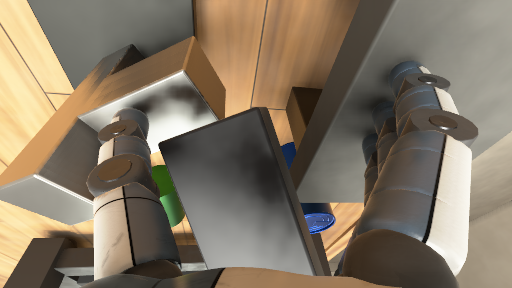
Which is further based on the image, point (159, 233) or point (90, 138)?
point (90, 138)

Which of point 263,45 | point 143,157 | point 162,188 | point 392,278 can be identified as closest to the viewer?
point 392,278

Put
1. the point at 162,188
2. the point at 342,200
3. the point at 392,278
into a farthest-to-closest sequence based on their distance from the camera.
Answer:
the point at 162,188, the point at 342,200, the point at 392,278

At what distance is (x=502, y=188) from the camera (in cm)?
228.9

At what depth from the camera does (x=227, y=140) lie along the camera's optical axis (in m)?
0.111

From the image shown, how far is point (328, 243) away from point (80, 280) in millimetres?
738

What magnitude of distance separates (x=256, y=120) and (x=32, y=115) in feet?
1.173

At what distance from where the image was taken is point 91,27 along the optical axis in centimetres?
20.6

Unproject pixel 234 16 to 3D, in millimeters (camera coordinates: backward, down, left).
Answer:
(-226, -132, 22)

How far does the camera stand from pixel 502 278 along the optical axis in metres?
2.574

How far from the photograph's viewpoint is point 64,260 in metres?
0.514

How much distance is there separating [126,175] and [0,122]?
0.371m

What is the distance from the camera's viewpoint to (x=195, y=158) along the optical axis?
0.116 m

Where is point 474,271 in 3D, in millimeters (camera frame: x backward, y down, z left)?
(-2857, 1664, -2852)

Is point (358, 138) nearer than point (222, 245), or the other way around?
point (222, 245)

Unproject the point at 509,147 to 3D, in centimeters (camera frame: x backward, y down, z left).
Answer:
(-176.3, 2.8, -204.3)

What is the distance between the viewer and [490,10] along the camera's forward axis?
0.317ft

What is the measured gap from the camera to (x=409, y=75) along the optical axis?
95 millimetres

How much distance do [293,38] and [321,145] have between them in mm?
151

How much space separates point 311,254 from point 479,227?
4.060 m

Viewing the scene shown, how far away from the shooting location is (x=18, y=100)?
278 millimetres

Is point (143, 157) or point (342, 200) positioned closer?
point (143, 157)

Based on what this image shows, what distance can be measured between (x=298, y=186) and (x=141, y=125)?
0.134 metres
